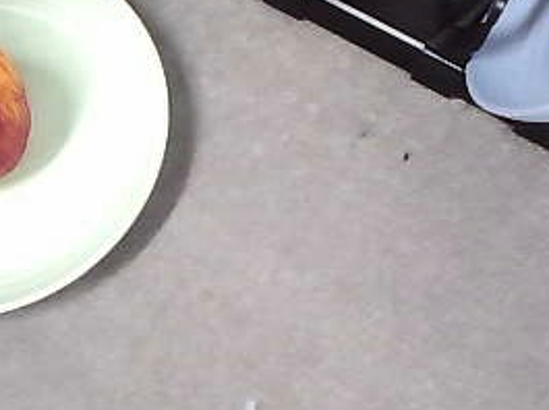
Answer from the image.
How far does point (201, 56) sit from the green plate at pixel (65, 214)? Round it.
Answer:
4 inches
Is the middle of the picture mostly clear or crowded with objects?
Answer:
Mostly clear
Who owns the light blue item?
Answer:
I can't tell who owns it from the photo.
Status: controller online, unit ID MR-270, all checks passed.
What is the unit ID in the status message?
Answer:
MR-270
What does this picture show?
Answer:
A pale plate holding a rounded red and orange item sits at the left of a grey surface, with a black object and a smooth light blue item at the top right.
